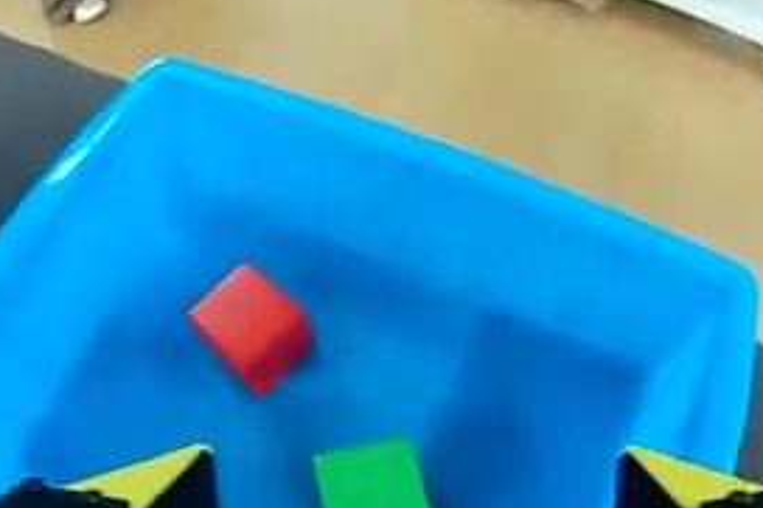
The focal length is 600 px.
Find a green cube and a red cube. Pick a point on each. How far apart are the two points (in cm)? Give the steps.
Green cube: pixel (371, 486), depth ≈ 16.4 cm
Red cube: pixel (248, 318), depth ≈ 19.1 cm
Gap across the image ≈ 6.4 cm
Depth gap = 19.1 - 16.4 = 2.7 cm
Straight-line distance = sqrt(gap across the image^2 + depth gap^2) = sqrt(6.4^2 + 2.7^2) = 6.9 cm
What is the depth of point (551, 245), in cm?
18.5
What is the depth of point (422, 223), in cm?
20.4
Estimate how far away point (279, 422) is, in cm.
20.3
